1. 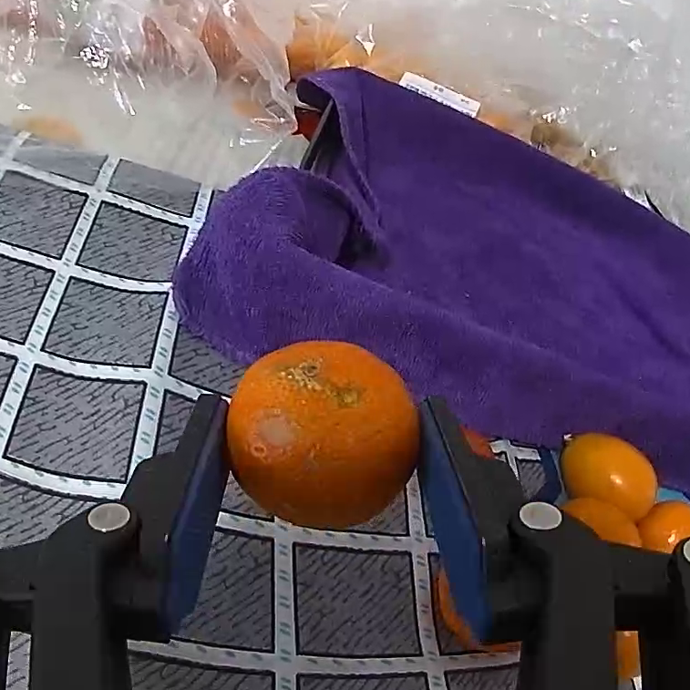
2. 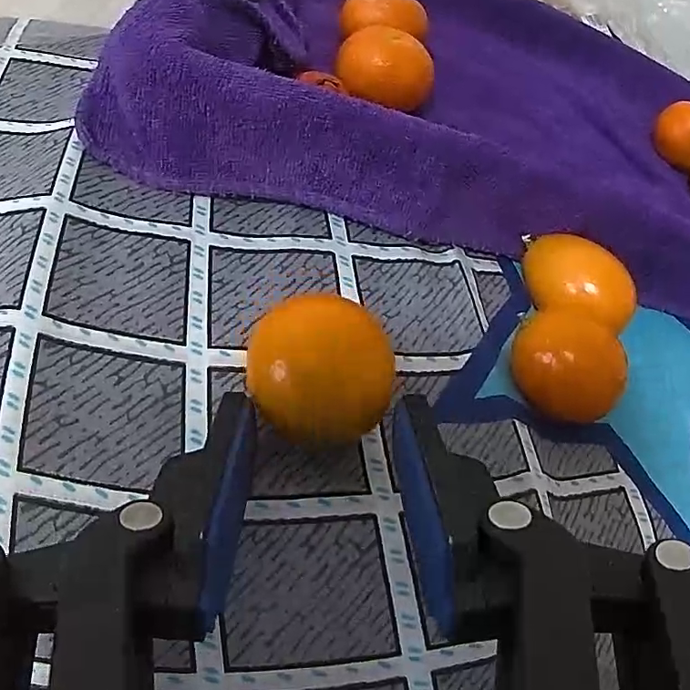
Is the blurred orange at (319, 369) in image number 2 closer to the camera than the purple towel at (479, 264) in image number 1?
yep
